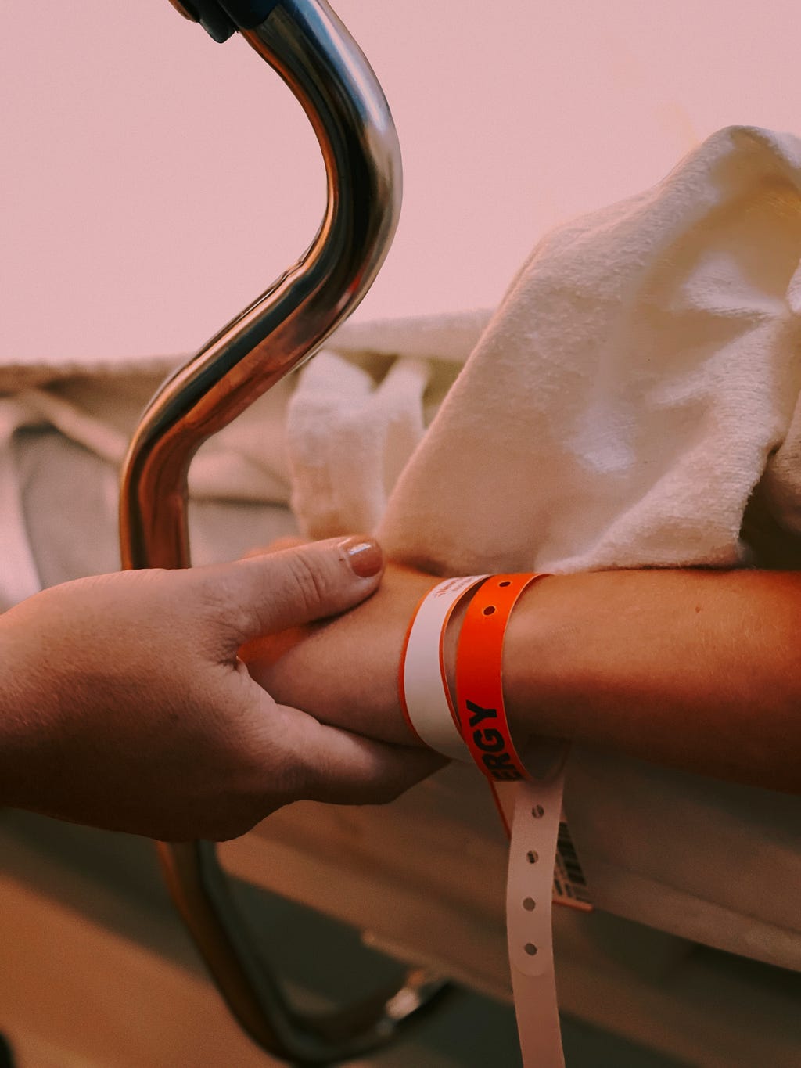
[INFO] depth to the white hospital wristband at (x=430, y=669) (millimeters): 359
